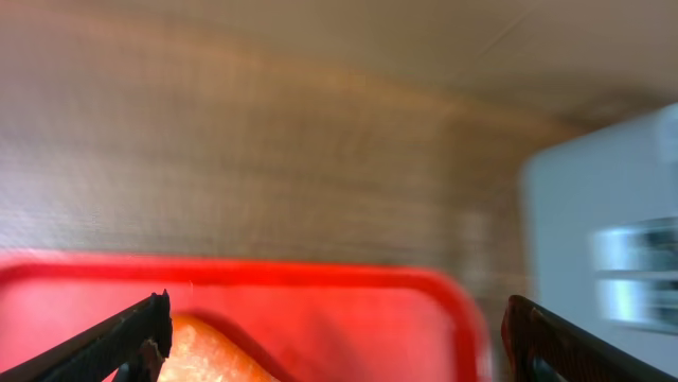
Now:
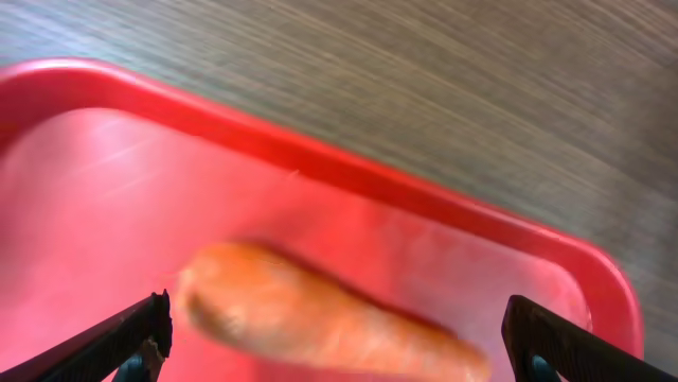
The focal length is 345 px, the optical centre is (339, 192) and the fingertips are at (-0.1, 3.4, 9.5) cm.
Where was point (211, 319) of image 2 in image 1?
out of view
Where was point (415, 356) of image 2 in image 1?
out of view
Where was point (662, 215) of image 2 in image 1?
[480, 226]
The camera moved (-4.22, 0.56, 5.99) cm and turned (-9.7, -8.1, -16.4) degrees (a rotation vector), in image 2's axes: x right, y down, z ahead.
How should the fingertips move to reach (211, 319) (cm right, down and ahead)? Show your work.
In image 1: out of view, so can't triangulate
Depth by eye ~ 12.4 cm
Right of the camera = (x - centre x) * depth / focal length = (211 - 339) * 12.4 / 345 = -4.6 cm
Down from the camera = (y - centre y) * depth / focal length = (319 - 192) * 12.4 / 345 = 4.6 cm
Offset = (right, down, depth) - fingertips = (-4.6, 4.6, 12.4) - (-0.1, 3.4, 9.5) = (-4.5, 1.2, 2.9) cm
Between the fingers? no
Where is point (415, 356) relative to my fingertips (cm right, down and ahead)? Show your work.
In image 1: out of view, so can't triangulate
Depth by eye ~ 13.9 cm
Right of the camera = (x - centre x) * depth / focal length = (415 - 339) * 13.9 / 345 = 3.1 cm
Down from the camera = (y - centre y) * depth / focal length = (356 - 192) * 13.9 / 345 = 6.6 cm
Offset = (right, down, depth) - fingertips = (3.1, 6.6, 13.9) - (-0.1, 3.4, 9.5) = (3.2, 3.2, 4.4) cm
Between the fingers? no
